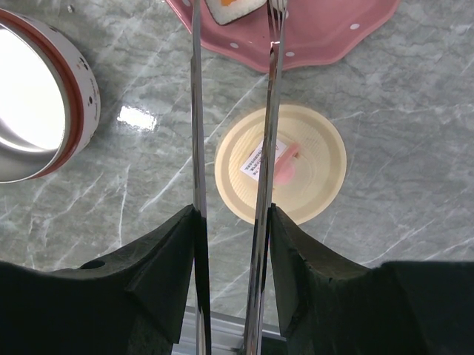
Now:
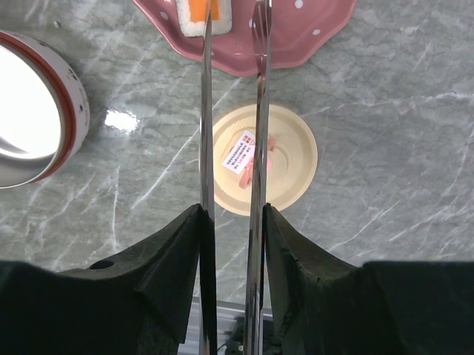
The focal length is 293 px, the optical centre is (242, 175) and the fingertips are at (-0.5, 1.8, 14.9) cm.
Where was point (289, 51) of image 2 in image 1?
[321, 47]
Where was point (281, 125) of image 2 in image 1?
[307, 129]
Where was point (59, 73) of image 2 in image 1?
[68, 61]
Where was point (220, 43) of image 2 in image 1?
[246, 35]
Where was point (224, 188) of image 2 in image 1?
[240, 195]
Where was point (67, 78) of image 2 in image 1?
[77, 67]
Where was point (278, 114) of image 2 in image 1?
[305, 117]
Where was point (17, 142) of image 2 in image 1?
[23, 133]
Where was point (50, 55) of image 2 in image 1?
[60, 41]
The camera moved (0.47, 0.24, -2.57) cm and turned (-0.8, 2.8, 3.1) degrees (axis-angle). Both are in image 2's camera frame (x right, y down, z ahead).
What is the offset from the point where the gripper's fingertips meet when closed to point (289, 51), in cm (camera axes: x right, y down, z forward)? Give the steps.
Same point in image 1: (321, 47)
Lens distortion: small
With the camera's turn undone = (321, 47) rotated by (0.8, -2.8, -3.1) degrees = (299, 40)
Disparity in y = 40 − 51 = -11 px
Pixels from centre = 40 − 175 = -135 px
Depth = (focal length × move down − pixels from centre × move ahead) / disparity = (293 × 0.24 − (-135) × (-2.57)) / (-11) = (70.32 − 346.95) / (-11) = -276.63 / (-11) = 25.1 cm
Right of the camera = (x − centre x) × depth / focal length = (289 − 242) × 25.1 / 293 = 4.0 cm
Down from the camera = (y − centre y) × depth / focal length = (51 − 175) × 25.1 / 293 = -10.6 cm
From the fingertips = (right, down, depth) − fingertips = (4.0, -10.6, 25.1) − (-0.5, 1.8, 14.9) = (4.5, -12.4, 10.2) cm
Is that point where the fingertips would close? no
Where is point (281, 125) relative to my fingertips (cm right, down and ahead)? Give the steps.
Same point in image 1: (307, 129)
Lens distortion: small
With the camera's turn undone = (307, 129) rotated by (0.8, -2.8, -3.1) degrees = (290, 122)
Disparity in x = 290 − 281 = 9 px, too small to triangulate
Estimated depth ≈ 27.5 cm
Right of the camera = (x − centre x) × depth / focal length = (281 − 242) × 27.5 / 293 = 3.7 cm
Down from the camera = (y − centre y) × depth / focal length = (125 − 175) × 27.5 / 293 = -4.7 cm
From the fingertips = (right, down, depth) − fingertips = (3.7, -4.7, 27.5) − (-0.5, 1.8, 14.9) = (4.2, -6.5, 12.6) cm
Is that point where the fingertips would close? no
